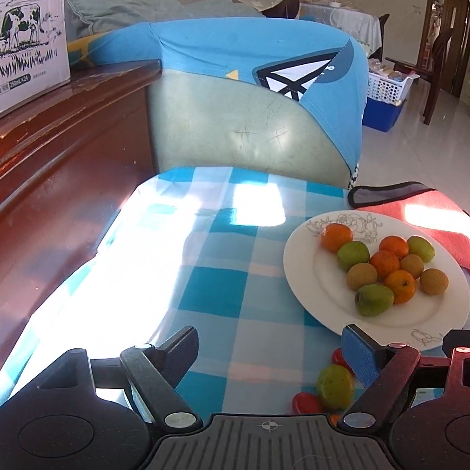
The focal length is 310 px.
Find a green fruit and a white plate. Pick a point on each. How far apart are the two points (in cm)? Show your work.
Green fruit: pixel (373, 299), depth: about 25.5 cm
White plate: pixel (419, 322), depth: about 25.7 cm
Offset in the image plane: about 5.4 cm
Depth offset = 25.7 - 25.5 = 0.2 cm
Distance = sqrt(offset in the image plane^2 + depth offset^2) = sqrt(5.4^2 + 0.2^2) = 5.4 cm
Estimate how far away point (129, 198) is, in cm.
38.6
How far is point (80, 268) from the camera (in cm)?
27.8
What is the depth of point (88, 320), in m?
0.25
